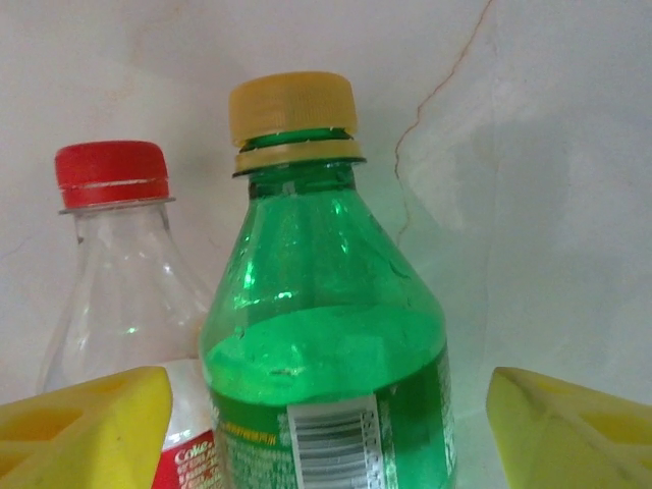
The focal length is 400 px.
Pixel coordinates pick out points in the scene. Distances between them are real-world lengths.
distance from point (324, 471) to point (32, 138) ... 19.2 cm
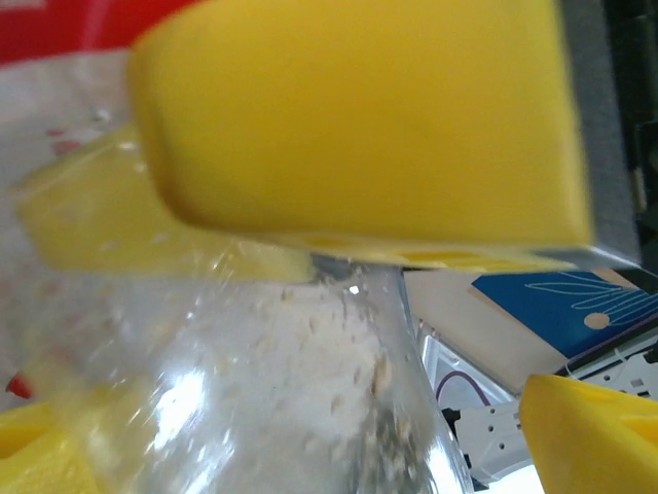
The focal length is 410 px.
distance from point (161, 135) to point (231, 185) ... 0.7 cm
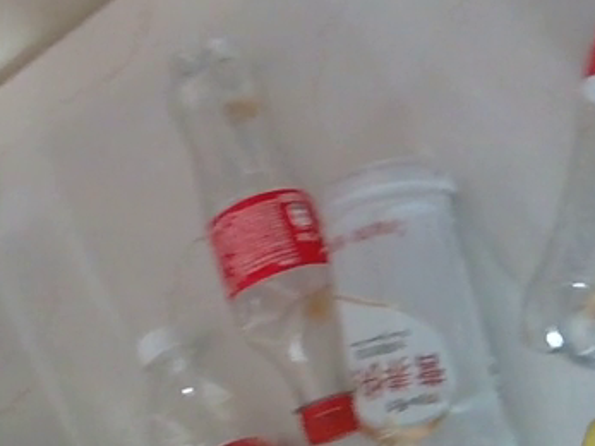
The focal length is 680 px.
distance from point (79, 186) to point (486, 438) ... 36.2 cm
